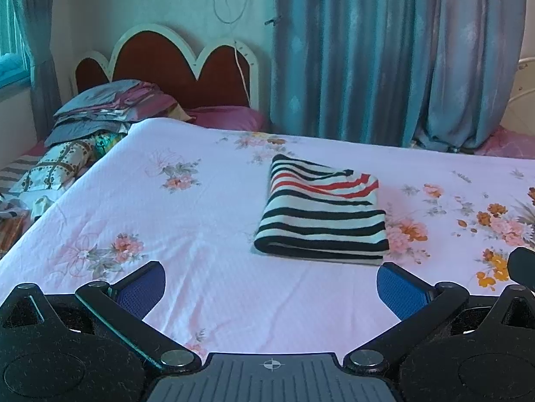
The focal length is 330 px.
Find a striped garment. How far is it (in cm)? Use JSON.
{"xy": [321, 212], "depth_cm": 58.9}
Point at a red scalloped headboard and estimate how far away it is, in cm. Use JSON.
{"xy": [160, 58], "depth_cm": 188.0}
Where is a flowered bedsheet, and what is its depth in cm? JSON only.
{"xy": [179, 194], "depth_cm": 67.2}
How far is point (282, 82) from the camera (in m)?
1.82
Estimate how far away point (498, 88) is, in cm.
149.1
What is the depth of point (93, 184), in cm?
68.9
